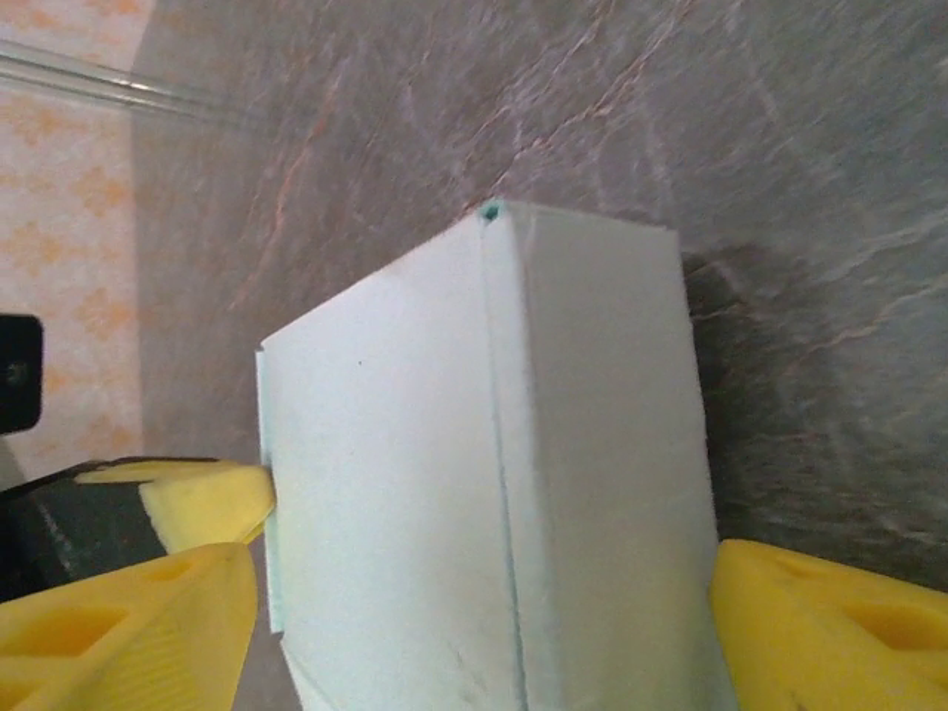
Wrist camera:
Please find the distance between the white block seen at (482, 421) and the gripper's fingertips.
~0.026m
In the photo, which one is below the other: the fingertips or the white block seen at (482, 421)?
the fingertips
